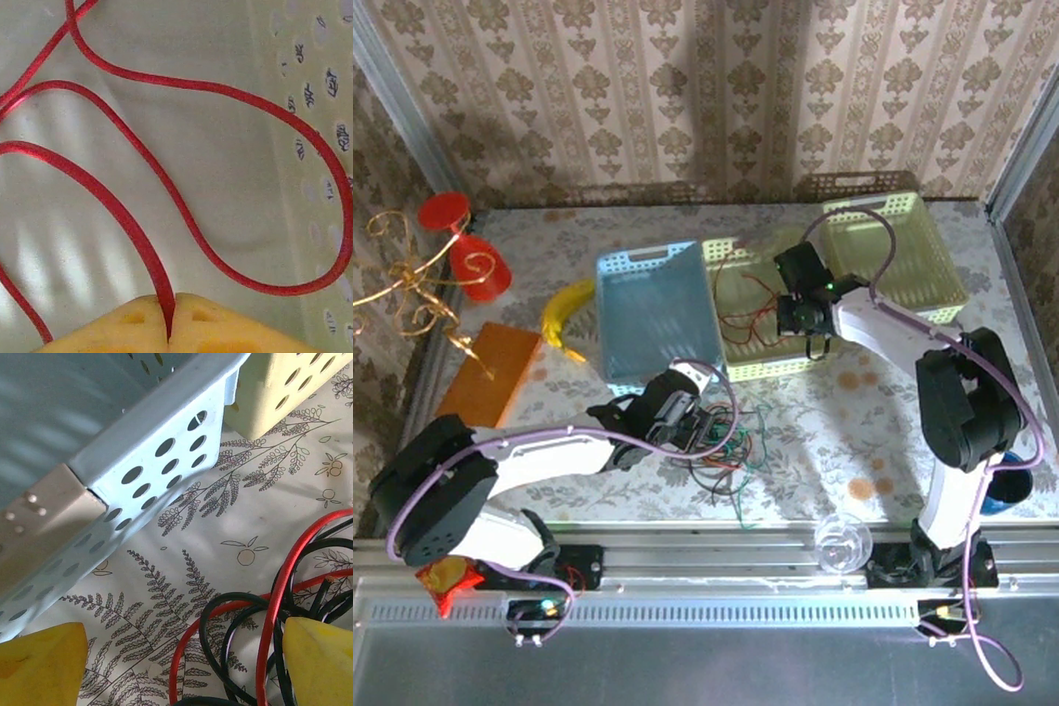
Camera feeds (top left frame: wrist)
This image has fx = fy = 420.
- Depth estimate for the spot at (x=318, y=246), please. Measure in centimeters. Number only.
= 14.8
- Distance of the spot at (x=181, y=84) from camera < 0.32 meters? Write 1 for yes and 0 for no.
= 1
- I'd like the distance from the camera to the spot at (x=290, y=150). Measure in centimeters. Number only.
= 15.8
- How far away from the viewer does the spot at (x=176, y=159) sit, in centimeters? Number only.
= 16.4
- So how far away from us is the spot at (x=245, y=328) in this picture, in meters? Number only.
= 0.076
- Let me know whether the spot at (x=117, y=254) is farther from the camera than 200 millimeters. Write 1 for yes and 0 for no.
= 0
